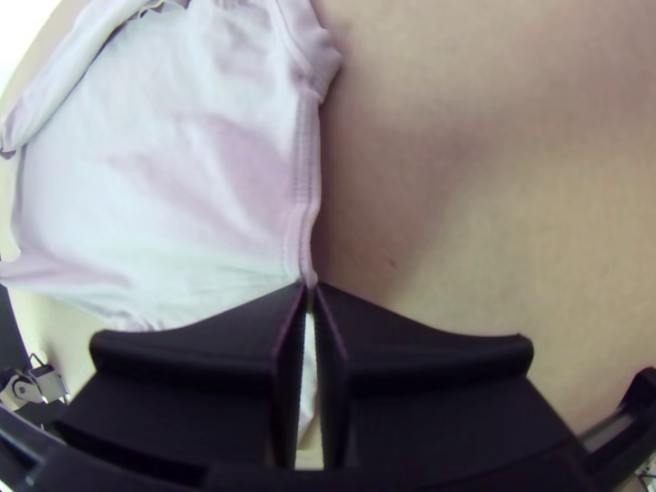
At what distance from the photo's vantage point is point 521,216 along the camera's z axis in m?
0.141

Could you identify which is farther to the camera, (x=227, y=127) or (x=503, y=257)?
(x=227, y=127)

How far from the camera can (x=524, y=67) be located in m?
0.123

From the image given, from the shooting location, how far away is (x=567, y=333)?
0.462ft

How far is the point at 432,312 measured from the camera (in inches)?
6.51

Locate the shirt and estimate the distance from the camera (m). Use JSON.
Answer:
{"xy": [176, 172], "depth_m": 0.193}

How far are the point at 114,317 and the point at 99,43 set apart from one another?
0.270 m

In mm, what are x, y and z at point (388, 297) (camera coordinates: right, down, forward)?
(34, 29, 172)

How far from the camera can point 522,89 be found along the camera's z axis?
0.126 meters

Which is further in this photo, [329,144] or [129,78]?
[129,78]

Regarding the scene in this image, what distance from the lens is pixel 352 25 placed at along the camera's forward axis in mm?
146

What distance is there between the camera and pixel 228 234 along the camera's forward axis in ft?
0.608

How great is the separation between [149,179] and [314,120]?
0.135m

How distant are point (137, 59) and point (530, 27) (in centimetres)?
29.1

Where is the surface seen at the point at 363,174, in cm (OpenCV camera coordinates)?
(1.9, -3.8, 16.3)

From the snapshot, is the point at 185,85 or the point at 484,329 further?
the point at 185,85

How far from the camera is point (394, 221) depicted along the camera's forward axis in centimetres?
16.3

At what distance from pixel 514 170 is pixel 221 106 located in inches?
6.85
